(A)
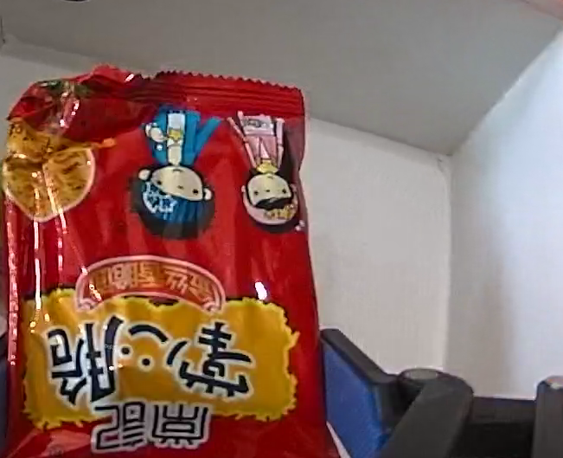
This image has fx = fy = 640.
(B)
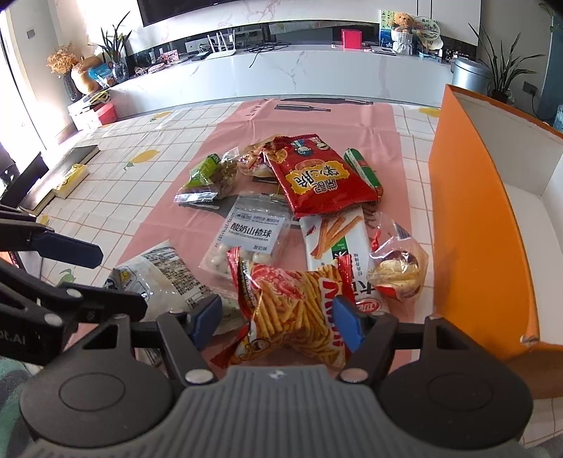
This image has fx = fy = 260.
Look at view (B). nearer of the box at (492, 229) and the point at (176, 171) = the box at (492, 229)
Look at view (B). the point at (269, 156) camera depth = 25.8 cm
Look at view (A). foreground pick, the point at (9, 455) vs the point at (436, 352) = the point at (9, 455)
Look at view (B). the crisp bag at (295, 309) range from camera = 14.6 cm
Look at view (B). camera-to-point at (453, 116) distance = 19.1 cm
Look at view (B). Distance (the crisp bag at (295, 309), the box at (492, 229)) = 12.3 cm
